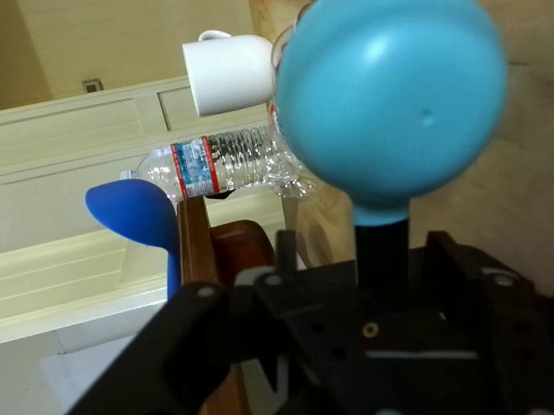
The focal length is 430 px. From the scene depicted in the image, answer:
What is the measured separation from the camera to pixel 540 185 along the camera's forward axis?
15.1cm

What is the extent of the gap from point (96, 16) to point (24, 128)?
1215 mm

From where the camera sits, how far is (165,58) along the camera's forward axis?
9.429 ft

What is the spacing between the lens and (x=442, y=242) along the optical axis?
0.150 meters

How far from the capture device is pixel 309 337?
0.092 metres

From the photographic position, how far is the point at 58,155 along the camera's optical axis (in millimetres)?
1887

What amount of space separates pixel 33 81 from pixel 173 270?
9.608ft

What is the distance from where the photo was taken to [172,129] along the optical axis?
1.926 meters

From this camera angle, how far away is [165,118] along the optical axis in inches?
74.80

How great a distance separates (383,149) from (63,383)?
2.302 m

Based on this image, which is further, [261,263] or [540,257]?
[261,263]

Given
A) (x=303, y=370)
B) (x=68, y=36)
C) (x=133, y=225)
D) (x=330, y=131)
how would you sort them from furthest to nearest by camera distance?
(x=68, y=36) > (x=133, y=225) > (x=330, y=131) > (x=303, y=370)

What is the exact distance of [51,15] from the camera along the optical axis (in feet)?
8.648

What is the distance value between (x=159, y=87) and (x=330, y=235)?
5.208 feet

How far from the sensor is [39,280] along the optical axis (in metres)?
0.842

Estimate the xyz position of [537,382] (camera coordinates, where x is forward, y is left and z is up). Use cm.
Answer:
(7.7, -4.6, -3.1)

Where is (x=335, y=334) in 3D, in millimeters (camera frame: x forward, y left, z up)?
(93, -12, -27)

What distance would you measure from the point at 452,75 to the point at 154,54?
303.7cm

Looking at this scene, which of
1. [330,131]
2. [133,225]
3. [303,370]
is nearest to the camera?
[303,370]

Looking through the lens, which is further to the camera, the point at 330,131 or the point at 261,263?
the point at 261,263

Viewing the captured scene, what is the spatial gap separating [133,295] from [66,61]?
2544mm

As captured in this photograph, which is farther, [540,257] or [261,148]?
[261,148]

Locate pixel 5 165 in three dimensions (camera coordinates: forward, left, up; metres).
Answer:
(1.872, 1.166, 0.180)
